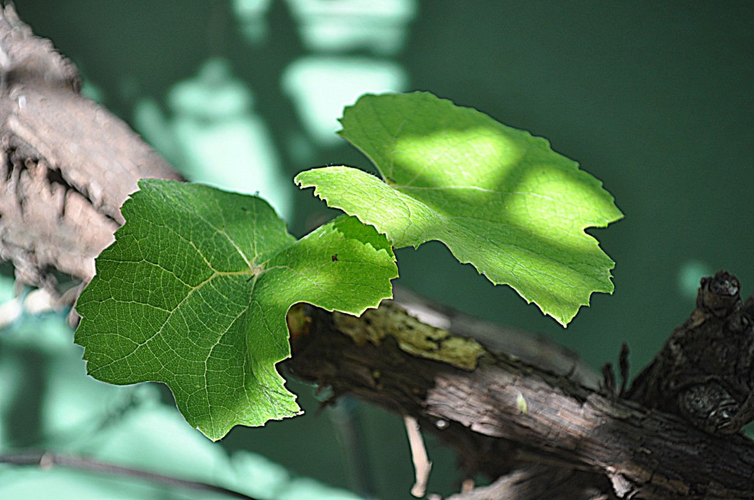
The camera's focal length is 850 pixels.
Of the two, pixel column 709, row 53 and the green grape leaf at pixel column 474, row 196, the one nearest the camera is the green grape leaf at pixel column 474, row 196.
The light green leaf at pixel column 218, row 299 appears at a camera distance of 0.216 m.
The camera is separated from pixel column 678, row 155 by 0.363 m.
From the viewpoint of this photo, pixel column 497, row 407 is 0.256 m away.
